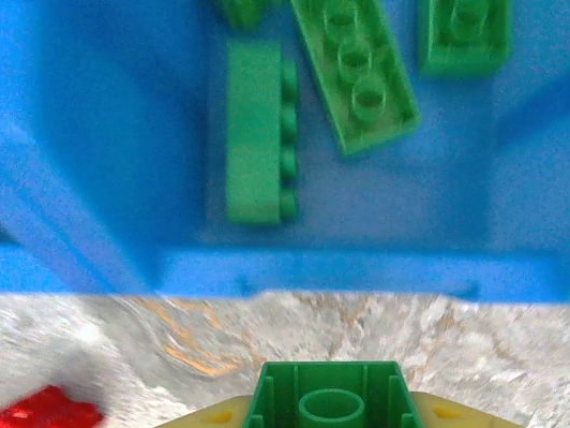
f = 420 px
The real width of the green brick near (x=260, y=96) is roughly 2.5 centimeters.
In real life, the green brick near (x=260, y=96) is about 6.5 centimeters long.
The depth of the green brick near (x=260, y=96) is 15.0 centimeters.
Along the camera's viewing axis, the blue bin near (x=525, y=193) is 15.8 centimeters out.
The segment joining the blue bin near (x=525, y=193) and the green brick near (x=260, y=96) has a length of 10.5 centimeters.
